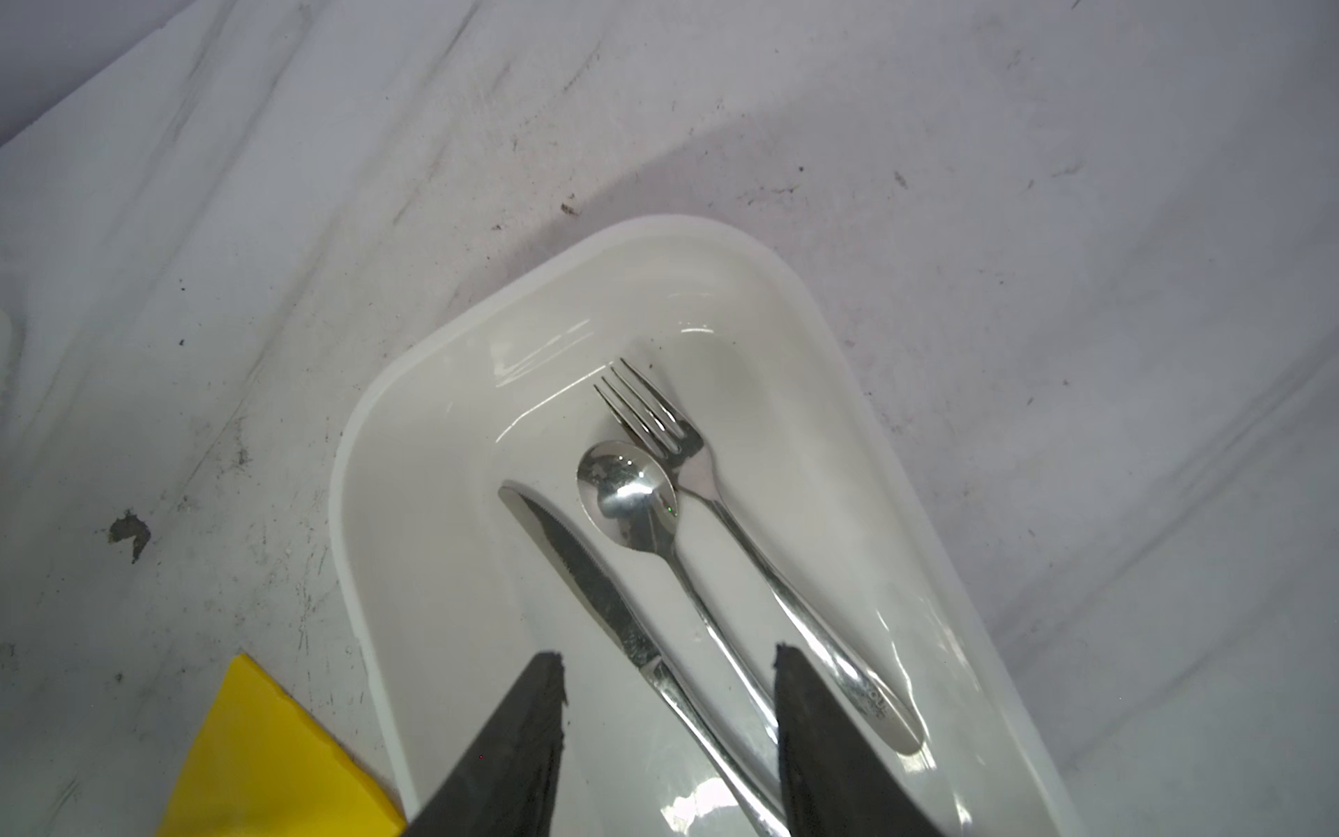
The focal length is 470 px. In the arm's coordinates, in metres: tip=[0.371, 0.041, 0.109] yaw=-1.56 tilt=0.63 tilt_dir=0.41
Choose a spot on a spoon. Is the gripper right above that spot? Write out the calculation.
Spoon: pixel (625, 486)
Where the gripper would land: (721, 569)
Error right in the image ≈ -0.035 m
Error up in the image ≈ 0.030 m
Image right, in the arm's axes = (cos(yaw), sin(yaw)) = (cos(-1.56), sin(-1.56)) = (0.011, -1.000)
Image up, in the arm's axes = (-sin(yaw), cos(yaw)) = (1.000, 0.011)
Move = error right × image right + error up × image up = -0.035 × (0.011, -1.000) + 0.030 × (1.000, 0.011) = (0.030, 0.035) m
Goal = tip + move = (0.371, 0.041) + (0.030, 0.035) = (0.401, 0.076) m
Length of the move = √(0.030² + 0.035²) = 0.046 m
Lined up (within 0.02 m)? 0.046 ≥ 0.02, so no
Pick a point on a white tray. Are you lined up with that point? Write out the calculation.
White tray: pixel (667, 291)
Where the gripper would land: (721, 569)
Error right in the image ≈ -0.021 m
Error up in the image ≈ 0.105 m
Image right, in the arm's axes = (cos(yaw), sin(yaw)) = (cos(-1.56), sin(-1.56)) = (0.011, -1.000)
Image up, in the arm's axes = (-sin(yaw), cos(yaw)) = (1.000, 0.011)
Move = error right × image right + error up × image up = -0.021 × (0.011, -1.000) + 0.105 × (1.000, 0.011) = (0.105, 0.022) m
Goal = tip + move = (0.371, 0.041) + (0.105, 0.022) = (0.476, 0.063) m
Length of the move = √(0.105² + 0.022²) = 0.107 m
Lined up (within 0.02 m)? 0.107 ≥ 0.02, so no
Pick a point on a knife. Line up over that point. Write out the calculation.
Knife: pixel (555, 538)
Where the gripper would land: (721, 569)
Error right in the image ≈ -0.070 m
Error up in the image ≈ 0.009 m
Image right, in the arm's axes = (cos(yaw), sin(yaw)) = (cos(-1.56), sin(-1.56)) = (0.011, -1.000)
Image up, in the arm's axes = (-sin(yaw), cos(yaw)) = (1.000, 0.011)
Move = error right × image right + error up × image up = -0.070 × (0.011, -1.000) + 0.009 × (1.000, 0.011) = (0.008, 0.070) m
Goal = tip + move = (0.371, 0.041) + (0.008, 0.070) = (0.379, 0.111) m
Length of the move = √(0.008² + 0.070²) = 0.070 m
Lined up before moving (within 0.02 m)? 0.070 ≥ 0.02, so no
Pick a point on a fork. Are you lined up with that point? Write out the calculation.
Fork: pixel (657, 425)
Where the gripper would land: (721, 569)
Error right in the image ≈ -0.024 m
Error up in the image ≈ 0.053 m
Image right, in the arm's axes = (cos(yaw), sin(yaw)) = (cos(-1.56), sin(-1.56)) = (0.011, -1.000)
Image up, in the arm's axes = (-sin(yaw), cos(yaw)) = (1.000, 0.011)
Move = error right × image right + error up × image up = -0.024 × (0.011, -1.000) + 0.053 × (1.000, 0.011) = (0.053, 0.025) m
Goal = tip + move = (0.371, 0.041) + (0.053, 0.025) = (0.424, 0.066) m
Length of the move = √(0.053² + 0.025²) = 0.059 m
Lined up (within 0.02 m)? 0.059 ≥ 0.02, so no
